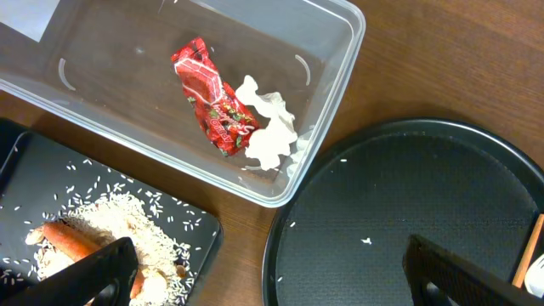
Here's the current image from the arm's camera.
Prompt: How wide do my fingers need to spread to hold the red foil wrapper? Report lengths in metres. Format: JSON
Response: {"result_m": 0.046}

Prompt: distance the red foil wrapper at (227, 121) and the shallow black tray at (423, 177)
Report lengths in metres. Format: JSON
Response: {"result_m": 0.239}

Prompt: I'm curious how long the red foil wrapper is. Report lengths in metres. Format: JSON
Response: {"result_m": 0.129}

